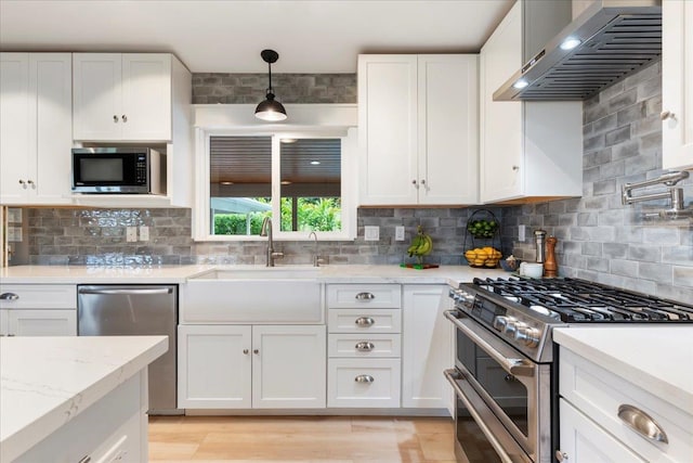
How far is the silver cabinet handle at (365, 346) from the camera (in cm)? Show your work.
Edge pixels: (354, 346), (374, 346)
Physical size ≈ 12.5 cm
Size in the image = 374 - 354 = 20 px
Focal length ≈ 360 px
Distance from the camera = focal length × physical size / size in the image = 360 × 12.5 / 20 = 225.0 cm
